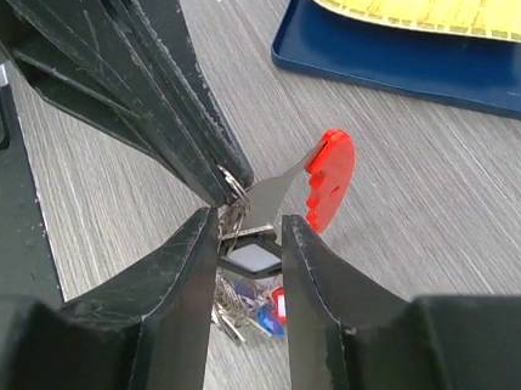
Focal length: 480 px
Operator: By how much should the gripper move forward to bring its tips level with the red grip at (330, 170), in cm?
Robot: 4.7 cm
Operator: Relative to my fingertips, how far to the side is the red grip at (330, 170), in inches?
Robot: right: 1.4 in
